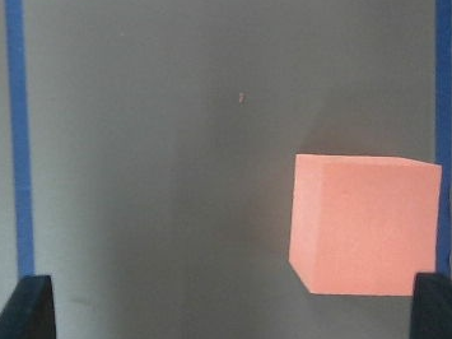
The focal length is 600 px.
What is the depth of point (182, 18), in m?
0.338
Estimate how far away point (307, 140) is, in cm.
34.1
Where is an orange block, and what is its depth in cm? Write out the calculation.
Location: (366, 210)
Endpoints: (291, 221), (436, 230)
Size in the image = √((436 - 291)² + (230 - 221)²) = 145 px
Real size ≈ 7.6 cm
Depth = focal length · real size / size in the image = 600 · 7.6 / 145 = 31.4 cm
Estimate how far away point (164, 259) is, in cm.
34.3
